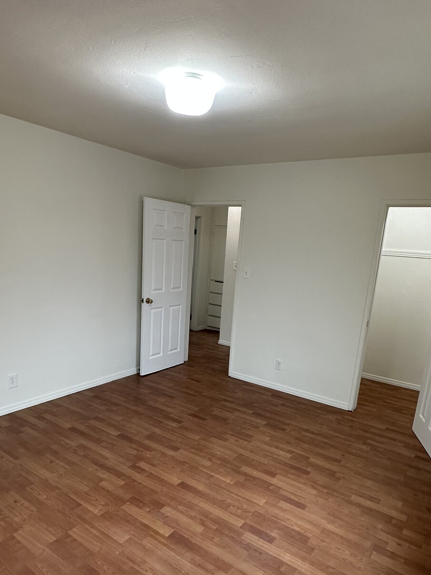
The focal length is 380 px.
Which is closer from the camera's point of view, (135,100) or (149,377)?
(135,100)

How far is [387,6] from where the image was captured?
143 centimetres

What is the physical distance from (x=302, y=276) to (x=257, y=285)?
0.54 m

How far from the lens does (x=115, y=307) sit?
4.11m

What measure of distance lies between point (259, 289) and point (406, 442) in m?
2.07

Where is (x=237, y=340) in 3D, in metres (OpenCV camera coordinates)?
(0.26, 0.67, 4.43)

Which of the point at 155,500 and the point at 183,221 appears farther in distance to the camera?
the point at 183,221

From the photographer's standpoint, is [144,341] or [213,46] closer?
[213,46]

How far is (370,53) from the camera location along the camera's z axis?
175cm

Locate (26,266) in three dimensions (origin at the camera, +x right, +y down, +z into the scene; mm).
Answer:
(-1597, -141, 3263)

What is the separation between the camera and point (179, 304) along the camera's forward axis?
15.4 feet

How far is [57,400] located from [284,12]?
3399 mm

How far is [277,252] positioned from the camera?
408 cm

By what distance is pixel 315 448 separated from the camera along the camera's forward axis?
293 centimetres

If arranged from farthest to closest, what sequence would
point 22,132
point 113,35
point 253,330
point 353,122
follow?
point 253,330
point 22,132
point 353,122
point 113,35

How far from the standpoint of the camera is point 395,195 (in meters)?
3.43

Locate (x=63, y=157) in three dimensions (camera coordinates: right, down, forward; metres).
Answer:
(-1.32, -1.07, 3.46)

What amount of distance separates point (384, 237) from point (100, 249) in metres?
3.18

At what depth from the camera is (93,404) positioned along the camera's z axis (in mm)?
3494

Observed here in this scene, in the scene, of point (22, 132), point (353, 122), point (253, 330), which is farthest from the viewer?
point (253, 330)

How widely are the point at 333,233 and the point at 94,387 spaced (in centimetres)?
289

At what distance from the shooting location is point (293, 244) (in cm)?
397

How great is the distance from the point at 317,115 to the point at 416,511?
2.60 metres
